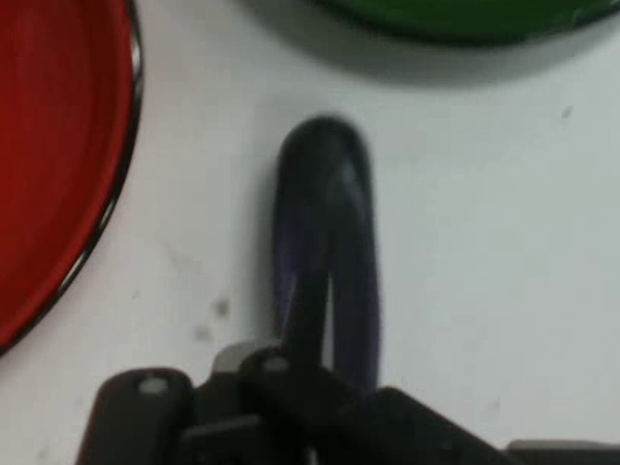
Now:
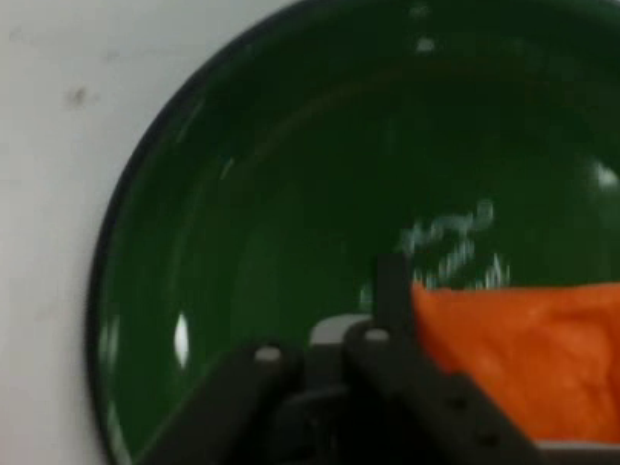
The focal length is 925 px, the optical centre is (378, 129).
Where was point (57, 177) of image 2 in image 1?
out of view
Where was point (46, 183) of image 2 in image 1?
out of view
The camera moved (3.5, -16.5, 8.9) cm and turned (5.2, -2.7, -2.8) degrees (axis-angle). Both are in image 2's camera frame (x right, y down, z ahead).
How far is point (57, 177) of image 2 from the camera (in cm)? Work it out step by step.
In image 1: out of view, so can't triangulate
Depth ≈ 31.9 cm
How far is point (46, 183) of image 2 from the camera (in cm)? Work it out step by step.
In image 1: out of view, so can't triangulate
Depth ≈ 31.9 cm
